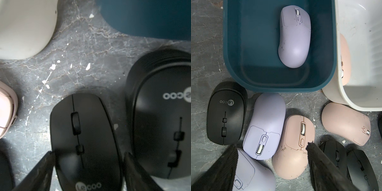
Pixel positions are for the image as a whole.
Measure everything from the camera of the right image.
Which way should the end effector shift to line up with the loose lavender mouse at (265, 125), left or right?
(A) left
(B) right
(A) left
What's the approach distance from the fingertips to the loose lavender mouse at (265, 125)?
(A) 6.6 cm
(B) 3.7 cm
(A) 6.6 cm
